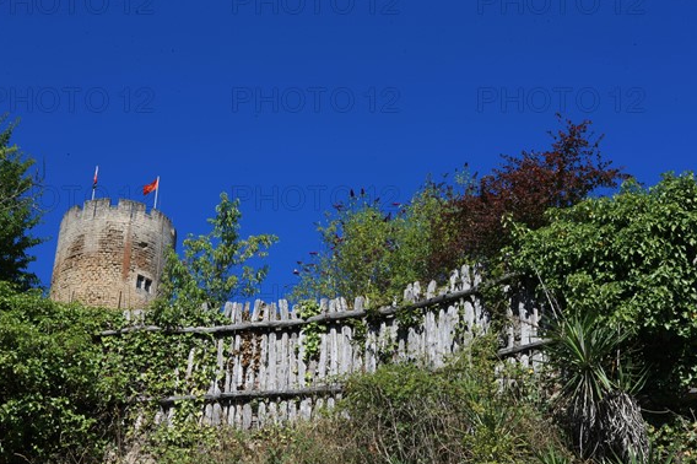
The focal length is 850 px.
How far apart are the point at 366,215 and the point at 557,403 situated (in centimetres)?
1022

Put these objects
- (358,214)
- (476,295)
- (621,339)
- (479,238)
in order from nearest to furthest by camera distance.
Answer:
(621,339) → (476,295) → (479,238) → (358,214)

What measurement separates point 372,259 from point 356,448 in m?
8.65

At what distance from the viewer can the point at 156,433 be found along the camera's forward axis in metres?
11.3

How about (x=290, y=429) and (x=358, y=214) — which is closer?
(x=290, y=429)

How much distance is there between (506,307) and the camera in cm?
1027

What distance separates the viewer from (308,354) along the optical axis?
450 inches

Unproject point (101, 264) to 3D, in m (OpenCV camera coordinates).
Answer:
(-6.45, 0.85, 22.12)

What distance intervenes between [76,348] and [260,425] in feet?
8.61

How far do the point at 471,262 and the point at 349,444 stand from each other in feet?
13.3

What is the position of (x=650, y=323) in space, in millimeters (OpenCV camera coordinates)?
(3090, 934, 8636)

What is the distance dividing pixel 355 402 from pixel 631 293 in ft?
10.5

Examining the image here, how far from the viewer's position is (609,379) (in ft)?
28.5

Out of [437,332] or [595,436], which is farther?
[437,332]

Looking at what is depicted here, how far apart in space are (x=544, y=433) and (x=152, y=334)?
5814 millimetres

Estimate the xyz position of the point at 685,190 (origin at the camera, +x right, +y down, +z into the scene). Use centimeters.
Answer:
(364, -44, 914)

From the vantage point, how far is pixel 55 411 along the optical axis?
10.8 m

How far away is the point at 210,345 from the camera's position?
11.8m

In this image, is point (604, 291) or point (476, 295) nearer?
point (604, 291)

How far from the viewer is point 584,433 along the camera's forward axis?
8.62 metres

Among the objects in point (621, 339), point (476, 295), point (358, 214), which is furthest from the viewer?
point (358, 214)

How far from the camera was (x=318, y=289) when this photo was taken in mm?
18566

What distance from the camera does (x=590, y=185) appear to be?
12.9 metres
